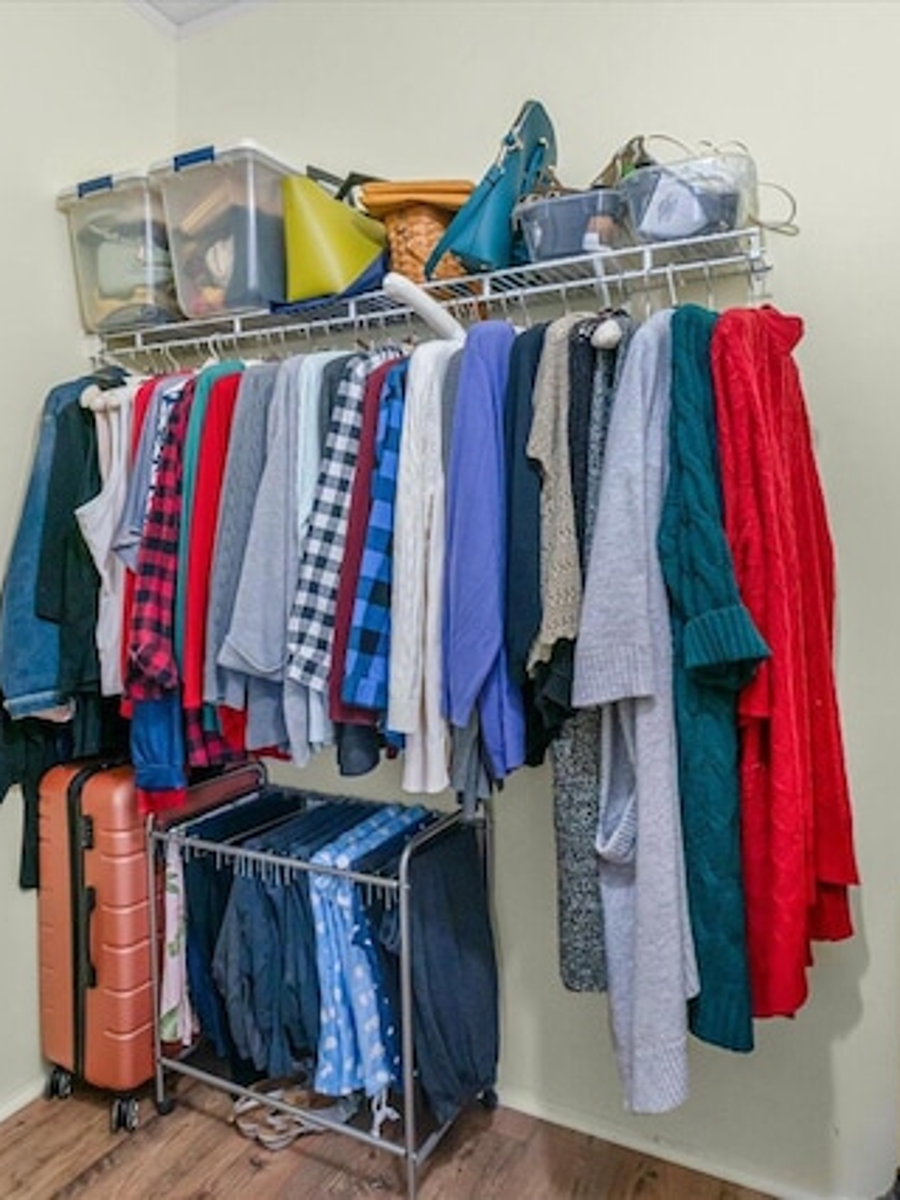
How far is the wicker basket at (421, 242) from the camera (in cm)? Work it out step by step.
Opposite edges: (390, 269), (465, 270)
Actual size ~ 14.6 cm
Size in the image = sqrt((465 - 390)**2 + (270 - 269)**2) = 75 px
Focal length ~ 850 px
Depth = focal length * actual size / size in the image = 850 * 14.6 / 75 = 165.5 cm
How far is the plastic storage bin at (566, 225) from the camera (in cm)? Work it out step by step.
Opposite edges: (518, 234), (626, 211)
Actual size ~ 19.3 cm
Size in the image = sqrt((626 - 518)**2 + (234 - 211)**2) = 110 px
Depth = focal length * actual size / size in the image = 850 * 19.3 / 110 = 149.1 cm
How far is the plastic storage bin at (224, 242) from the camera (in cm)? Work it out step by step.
Opposite edges: (228, 147), (226, 317)
Actual size ~ 35.7 cm
Size in the image = sqrt((228 - 226)**2 + (317 - 147)**2) = 170 px
Depth = focal length * actual size / size in the image = 850 * 35.7 / 170 = 178.5 cm
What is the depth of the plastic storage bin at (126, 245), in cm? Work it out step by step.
Opposite edges: (103, 175), (135, 330)
Actual size ~ 35.6 cm
Size in the image = sqrt((135 - 103)**2 + (330 - 175)**2) = 158 px
Depth = focal length * actual size / size in the image = 850 * 35.6 / 158 = 191.5 cm
